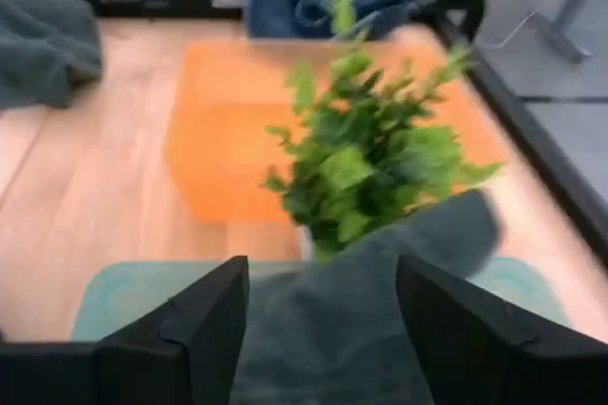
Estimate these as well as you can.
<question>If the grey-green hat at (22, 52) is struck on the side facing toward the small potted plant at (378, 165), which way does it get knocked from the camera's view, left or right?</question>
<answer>Left</answer>
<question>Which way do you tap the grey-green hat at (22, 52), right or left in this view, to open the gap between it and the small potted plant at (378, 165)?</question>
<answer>Left</answer>
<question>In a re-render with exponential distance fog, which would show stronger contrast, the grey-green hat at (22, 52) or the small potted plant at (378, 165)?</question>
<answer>The small potted plant</answer>
